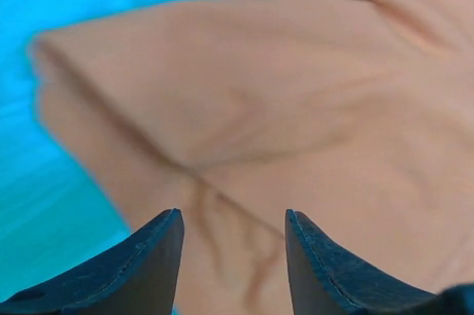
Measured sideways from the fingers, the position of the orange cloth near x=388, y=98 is 8.4cm to the right.
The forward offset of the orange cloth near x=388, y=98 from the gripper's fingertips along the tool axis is 9.2cm.
